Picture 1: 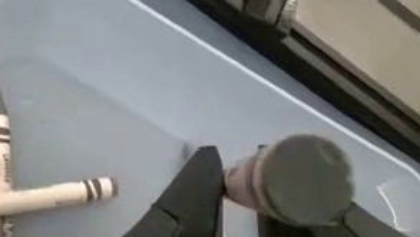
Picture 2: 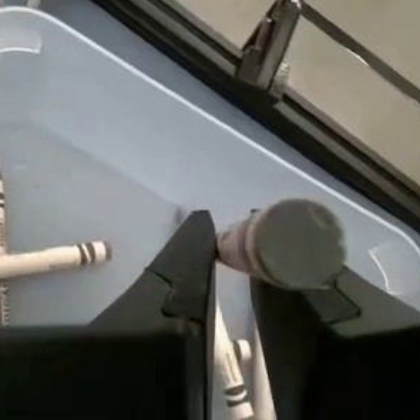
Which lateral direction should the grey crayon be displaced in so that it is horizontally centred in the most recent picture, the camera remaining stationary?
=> left
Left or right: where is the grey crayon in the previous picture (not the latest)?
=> right
